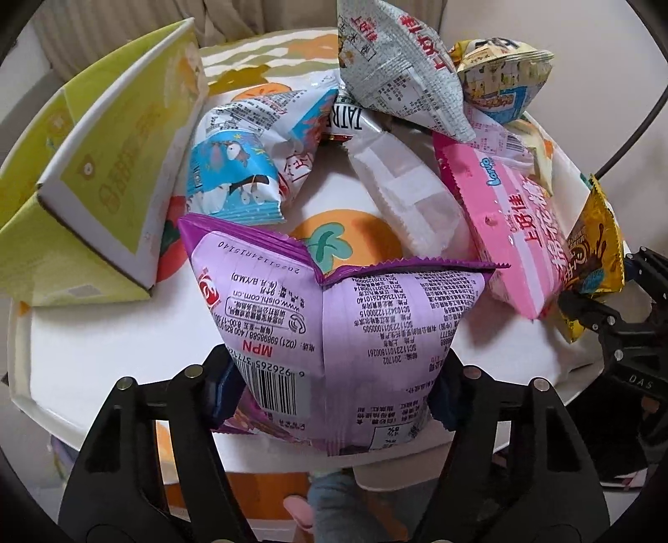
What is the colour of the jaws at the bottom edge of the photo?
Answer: Mainly black.
what is distance between the puffy purple foil bag at (334, 334) and the spot at (169, 374)
Answer: 0.120 meters
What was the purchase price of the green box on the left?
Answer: The photo cannot show that.
Find the distance between the spot at (194, 386) and the camera.
Answer: 0.064 meters
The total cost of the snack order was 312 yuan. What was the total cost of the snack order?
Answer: 312 yuan.
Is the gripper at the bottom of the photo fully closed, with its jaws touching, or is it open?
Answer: The gripper is open, with its two jaws apart.
Which lies at a shorter distance from the camera: the spot at (149, 374) or the puffy purple foil bag at (334, 334)?
Answer: the puffy purple foil bag at (334, 334)
